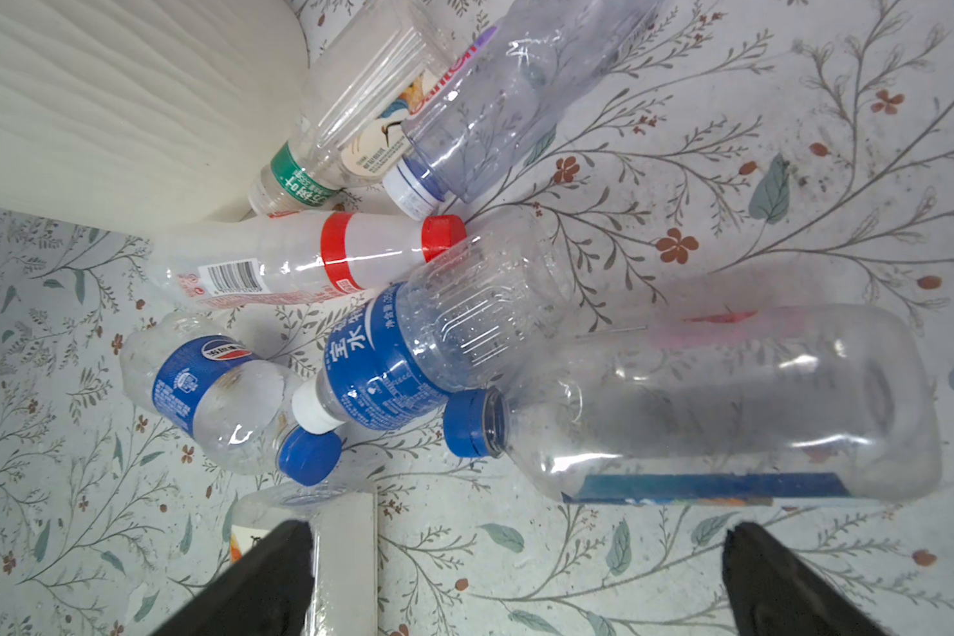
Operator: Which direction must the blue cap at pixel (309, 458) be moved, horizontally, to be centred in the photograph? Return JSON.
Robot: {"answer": "right"}
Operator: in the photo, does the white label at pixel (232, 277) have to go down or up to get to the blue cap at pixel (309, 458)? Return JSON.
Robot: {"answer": "down"}
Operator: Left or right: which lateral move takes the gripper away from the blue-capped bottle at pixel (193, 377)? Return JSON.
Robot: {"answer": "right"}
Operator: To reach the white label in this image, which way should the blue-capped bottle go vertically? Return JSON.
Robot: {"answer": "up"}
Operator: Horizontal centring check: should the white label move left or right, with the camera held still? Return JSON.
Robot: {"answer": "right"}
